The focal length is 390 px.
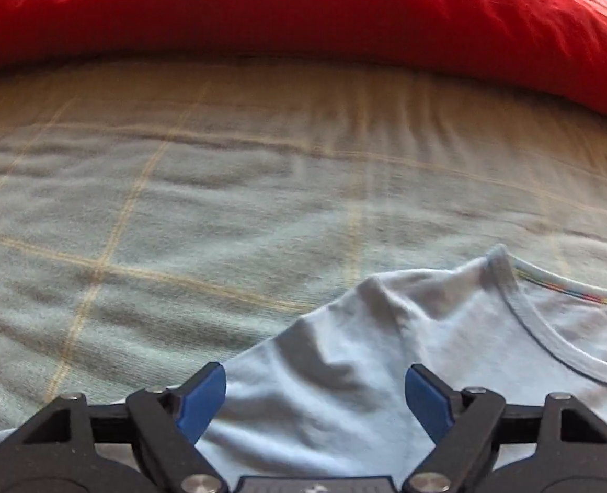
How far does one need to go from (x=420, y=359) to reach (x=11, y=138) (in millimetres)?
446

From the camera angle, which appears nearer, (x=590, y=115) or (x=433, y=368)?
(x=433, y=368)

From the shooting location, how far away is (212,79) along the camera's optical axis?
0.380m

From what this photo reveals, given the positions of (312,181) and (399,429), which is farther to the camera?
(312,181)

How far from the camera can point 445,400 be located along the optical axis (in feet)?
0.343

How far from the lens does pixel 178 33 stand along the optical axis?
0.383 meters

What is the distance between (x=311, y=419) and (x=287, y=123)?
0.250 metres

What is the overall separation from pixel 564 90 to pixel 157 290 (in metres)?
0.489

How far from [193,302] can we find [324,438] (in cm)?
10.6

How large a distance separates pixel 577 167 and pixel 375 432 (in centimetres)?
33.7

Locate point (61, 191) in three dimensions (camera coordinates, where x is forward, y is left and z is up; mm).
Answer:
(274, 198, 49)

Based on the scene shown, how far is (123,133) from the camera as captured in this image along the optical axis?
0.322 m

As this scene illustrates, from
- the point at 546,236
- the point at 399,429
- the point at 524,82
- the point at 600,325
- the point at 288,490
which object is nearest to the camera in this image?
the point at 288,490

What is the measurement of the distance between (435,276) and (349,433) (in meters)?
0.108

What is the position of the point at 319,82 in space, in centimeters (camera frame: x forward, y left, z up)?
(37.9, -1.5, 17.1)

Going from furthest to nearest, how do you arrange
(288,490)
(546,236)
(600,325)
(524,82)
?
(524,82) → (546,236) → (600,325) → (288,490)

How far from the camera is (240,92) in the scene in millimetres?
364

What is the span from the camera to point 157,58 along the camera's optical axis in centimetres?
41.6

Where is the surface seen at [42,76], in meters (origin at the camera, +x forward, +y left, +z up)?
(0.418, 0.365, 0.247)

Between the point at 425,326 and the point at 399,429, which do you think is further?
the point at 425,326

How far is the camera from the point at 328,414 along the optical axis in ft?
0.585

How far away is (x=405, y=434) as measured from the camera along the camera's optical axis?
0.558ft

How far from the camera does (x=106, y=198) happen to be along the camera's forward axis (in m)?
0.268
